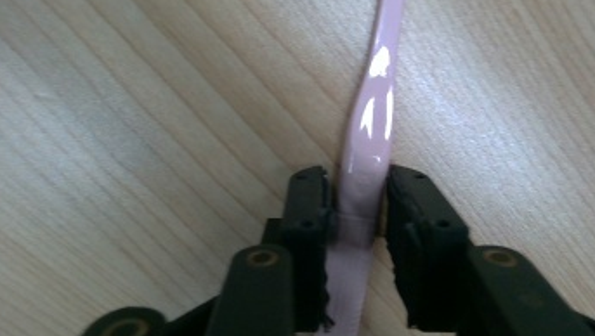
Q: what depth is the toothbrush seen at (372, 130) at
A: roughly 10 centimeters
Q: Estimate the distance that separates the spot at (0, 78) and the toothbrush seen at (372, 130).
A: roughly 10 centimeters
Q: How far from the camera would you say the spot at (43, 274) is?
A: roughly 12 centimeters
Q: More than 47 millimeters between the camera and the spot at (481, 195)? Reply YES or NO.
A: YES
